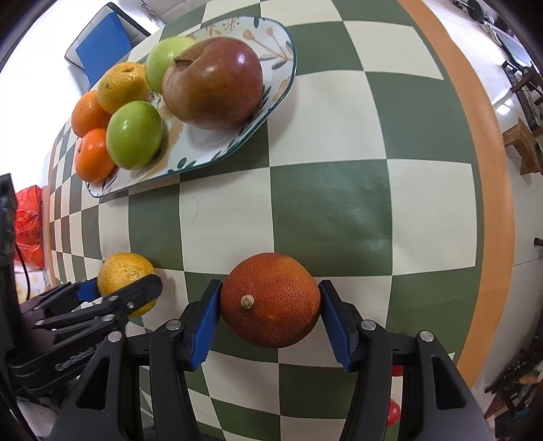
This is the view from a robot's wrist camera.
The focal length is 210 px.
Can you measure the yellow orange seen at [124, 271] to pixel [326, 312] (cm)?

around 13.7 centimetres

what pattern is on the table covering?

It has a green and off-white checkered pattern with thin wavy edges on the squares.

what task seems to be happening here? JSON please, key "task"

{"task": "picking up fruit, probably to put on the plate"}

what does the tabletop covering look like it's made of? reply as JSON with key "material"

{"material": "fabric or vinyl"}

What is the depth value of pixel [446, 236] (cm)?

around 10.1 centimetres

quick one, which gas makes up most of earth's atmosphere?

Nitrogen makes up most of Earth's atmosphere.

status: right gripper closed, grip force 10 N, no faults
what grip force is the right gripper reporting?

The right gripper is reporting a grip force of 10 N.

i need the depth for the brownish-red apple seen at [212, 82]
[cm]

around 8.1 centimetres

